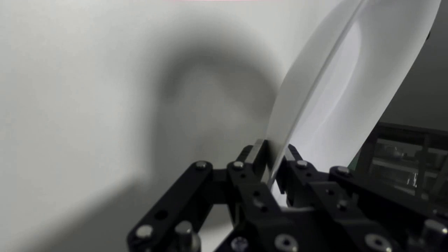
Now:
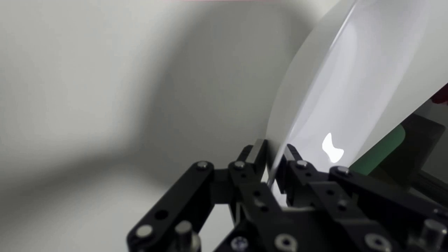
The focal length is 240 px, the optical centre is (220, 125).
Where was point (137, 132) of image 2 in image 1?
hidden
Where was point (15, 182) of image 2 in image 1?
out of view
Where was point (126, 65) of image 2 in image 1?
hidden
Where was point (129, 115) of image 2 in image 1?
hidden
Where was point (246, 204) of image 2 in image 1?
on the gripper
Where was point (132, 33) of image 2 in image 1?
hidden
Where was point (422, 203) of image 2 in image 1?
on the gripper
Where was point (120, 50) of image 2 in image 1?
hidden
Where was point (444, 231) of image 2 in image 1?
on the gripper
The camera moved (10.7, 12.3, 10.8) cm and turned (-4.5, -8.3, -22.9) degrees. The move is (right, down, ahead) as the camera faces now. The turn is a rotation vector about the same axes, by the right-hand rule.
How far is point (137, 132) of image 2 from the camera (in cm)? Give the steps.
Match in image 1: hidden, so can't triangulate
Depth ~ 19.0 cm
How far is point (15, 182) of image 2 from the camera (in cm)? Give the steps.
Match in image 1: out of view, so can't triangulate
Depth ~ 15.8 cm
